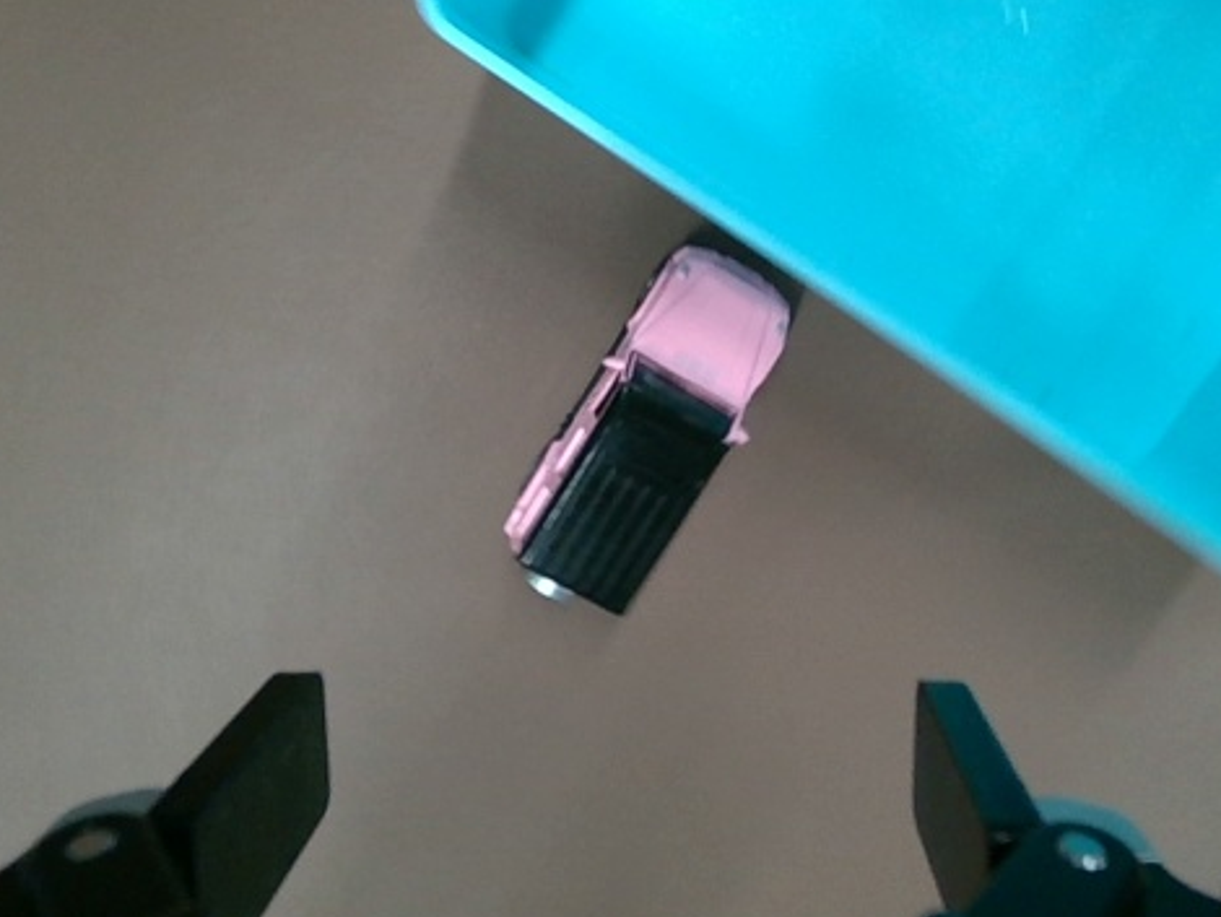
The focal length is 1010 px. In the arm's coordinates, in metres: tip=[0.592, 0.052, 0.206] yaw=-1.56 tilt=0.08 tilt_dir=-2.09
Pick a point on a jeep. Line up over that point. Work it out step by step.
Jeep: at (642, 437)
Spot straight below the gripper: (621, 431)
Gap right in the image ≈ 0.007 m
Gap up in the image ≈ -0.002 m
Image right, in the arm's axes = (cos(yaw), sin(yaw)) = (cos(-1.56), sin(-1.56)) = (0.011, -1.000)
Image up, in the arm's axes = (-sin(yaw), cos(yaw)) = (1.000, 0.011)
Move = gap right × image right + gap up × image up = 0.007 × (0.011, -1.000) + (-0.002) × (1.000, 0.011) = (-0.002, -0.007) m
Goal = tip + move = (0.592, 0.052) + (-0.002, -0.007) = (0.590, 0.045) m
Distance to move = √((-0.002)² + (-0.007)²) = 0.007 m
Lined up to begin with (within 0.02 m)? 0.007 < 0.02, so yes
